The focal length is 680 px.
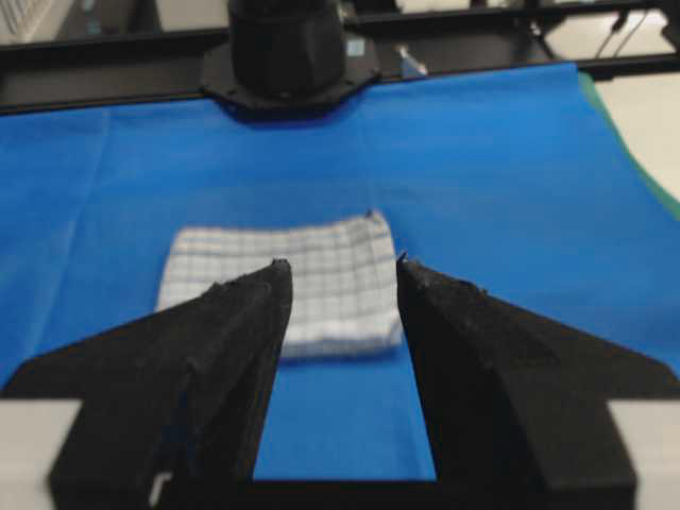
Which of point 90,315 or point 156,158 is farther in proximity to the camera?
point 156,158

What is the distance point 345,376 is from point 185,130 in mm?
375

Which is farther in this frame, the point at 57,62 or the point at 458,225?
the point at 57,62

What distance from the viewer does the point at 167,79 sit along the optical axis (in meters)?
0.83

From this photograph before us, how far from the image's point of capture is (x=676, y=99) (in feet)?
2.41

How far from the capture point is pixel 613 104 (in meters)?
0.73

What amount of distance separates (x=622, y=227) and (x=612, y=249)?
31mm

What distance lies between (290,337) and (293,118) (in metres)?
0.33

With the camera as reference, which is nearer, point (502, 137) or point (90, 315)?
point (90, 315)

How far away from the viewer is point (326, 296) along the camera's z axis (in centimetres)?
51.5

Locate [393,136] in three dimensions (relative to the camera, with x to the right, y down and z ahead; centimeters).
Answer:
(6.7, -11.8, 69.8)

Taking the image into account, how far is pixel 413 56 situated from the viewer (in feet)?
2.79

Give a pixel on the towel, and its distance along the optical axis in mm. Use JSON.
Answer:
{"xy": [329, 289], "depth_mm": 522}

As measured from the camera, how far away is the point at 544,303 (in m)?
0.51

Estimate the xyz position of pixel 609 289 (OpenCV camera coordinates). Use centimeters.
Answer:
(21.6, 3.0, 51.9)

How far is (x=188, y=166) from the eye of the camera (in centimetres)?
67.5

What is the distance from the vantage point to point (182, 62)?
0.86 m

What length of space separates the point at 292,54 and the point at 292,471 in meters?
0.46
